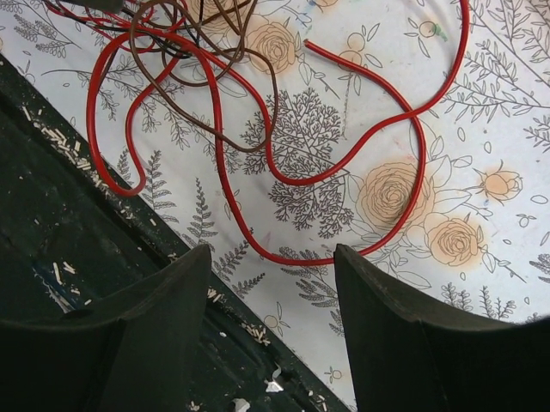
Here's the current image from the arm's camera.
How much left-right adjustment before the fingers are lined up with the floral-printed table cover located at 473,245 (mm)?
right: 111 millimetres
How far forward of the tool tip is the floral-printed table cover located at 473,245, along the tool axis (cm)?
2.4 centimetres
